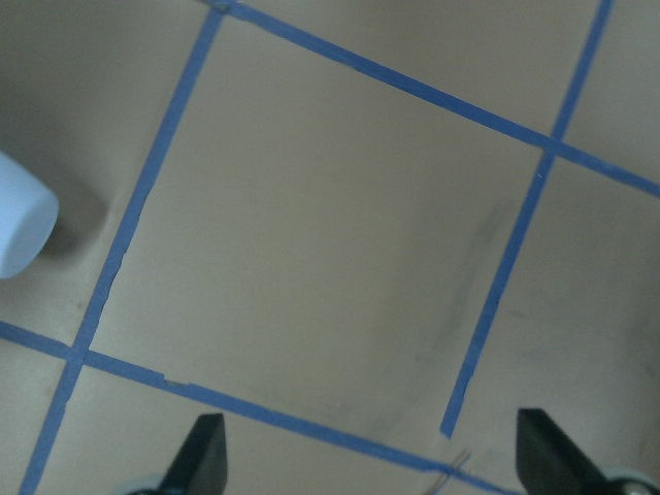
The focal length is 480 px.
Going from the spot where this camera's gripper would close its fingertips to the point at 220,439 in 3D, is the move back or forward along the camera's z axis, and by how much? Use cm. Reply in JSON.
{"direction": "back", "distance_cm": 2.3}

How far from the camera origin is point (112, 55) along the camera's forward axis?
291mm

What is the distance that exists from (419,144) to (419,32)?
0.246 feet

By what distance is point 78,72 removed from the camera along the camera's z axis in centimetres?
28.9

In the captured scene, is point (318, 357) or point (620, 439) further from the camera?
point (620, 439)

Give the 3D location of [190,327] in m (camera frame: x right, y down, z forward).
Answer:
(-0.093, 0.053, 0.305)

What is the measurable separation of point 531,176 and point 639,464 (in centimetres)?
22.4

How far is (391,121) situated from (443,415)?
0.20 meters

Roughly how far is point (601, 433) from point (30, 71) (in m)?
0.45

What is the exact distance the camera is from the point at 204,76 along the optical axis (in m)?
0.30

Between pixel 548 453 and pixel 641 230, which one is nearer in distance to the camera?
pixel 548 453

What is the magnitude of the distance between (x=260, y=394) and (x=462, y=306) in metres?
0.15

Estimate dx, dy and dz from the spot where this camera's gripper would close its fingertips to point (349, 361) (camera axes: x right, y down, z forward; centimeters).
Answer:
(-0.2, 1.8, 15.8)

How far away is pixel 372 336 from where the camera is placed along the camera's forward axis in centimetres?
31.9

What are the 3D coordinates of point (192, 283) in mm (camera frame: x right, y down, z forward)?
(-92, 25, 305)

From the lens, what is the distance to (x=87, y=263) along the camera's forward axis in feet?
0.97

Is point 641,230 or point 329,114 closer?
point 329,114

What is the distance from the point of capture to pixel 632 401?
0.34 metres

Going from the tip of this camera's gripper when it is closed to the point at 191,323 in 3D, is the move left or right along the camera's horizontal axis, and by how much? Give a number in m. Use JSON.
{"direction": "left", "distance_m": 0.104}

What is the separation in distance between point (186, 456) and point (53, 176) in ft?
0.78

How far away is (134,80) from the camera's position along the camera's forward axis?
293 mm

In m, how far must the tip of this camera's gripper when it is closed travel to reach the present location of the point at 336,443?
0.17

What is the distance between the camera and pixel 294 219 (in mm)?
312

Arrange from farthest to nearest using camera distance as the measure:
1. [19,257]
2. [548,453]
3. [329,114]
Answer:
[329,114]
[19,257]
[548,453]

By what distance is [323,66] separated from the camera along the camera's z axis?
1.010ft

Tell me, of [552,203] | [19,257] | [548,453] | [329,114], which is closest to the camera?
[548,453]

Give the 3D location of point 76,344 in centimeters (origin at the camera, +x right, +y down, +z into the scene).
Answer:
(-16.2, 6.3, 29.7)
